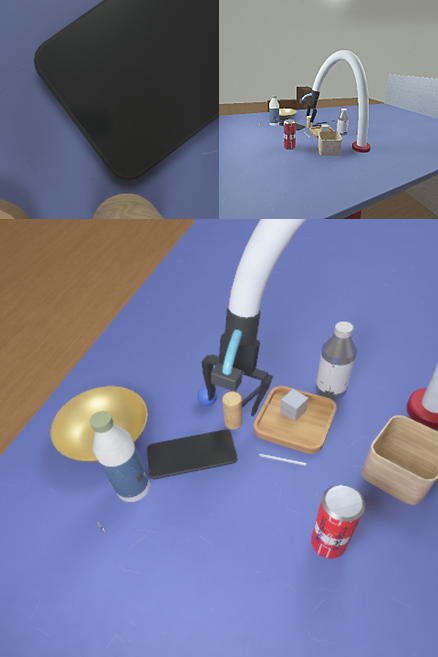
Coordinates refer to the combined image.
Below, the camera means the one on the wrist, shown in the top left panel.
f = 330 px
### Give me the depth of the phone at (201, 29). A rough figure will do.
6 in from the camera.

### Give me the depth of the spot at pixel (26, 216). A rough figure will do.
6 in from the camera.

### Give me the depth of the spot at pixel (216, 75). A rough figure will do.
6 in from the camera.

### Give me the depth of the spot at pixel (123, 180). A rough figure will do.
6 in from the camera.

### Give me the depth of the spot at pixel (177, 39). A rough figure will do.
6 in from the camera.

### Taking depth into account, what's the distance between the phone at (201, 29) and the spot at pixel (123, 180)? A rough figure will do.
Best guess: 3 in.

